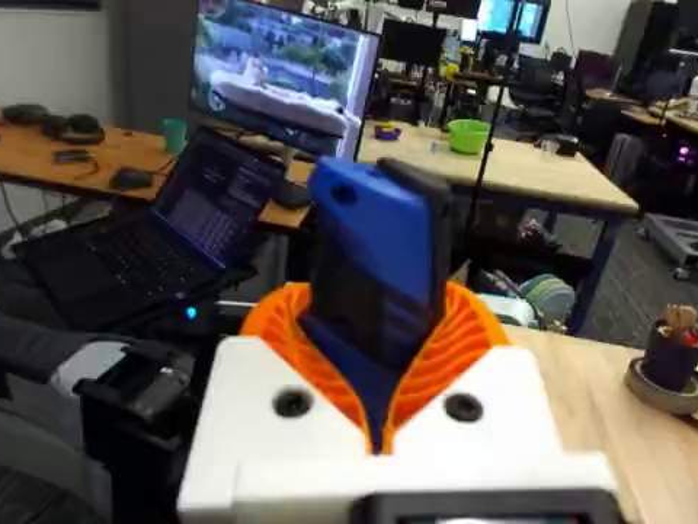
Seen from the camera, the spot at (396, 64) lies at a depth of 570 cm.
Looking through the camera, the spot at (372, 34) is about 140 cm away.
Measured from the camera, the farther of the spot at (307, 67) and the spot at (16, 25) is the spot at (16, 25).
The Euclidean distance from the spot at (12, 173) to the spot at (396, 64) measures 480 cm.
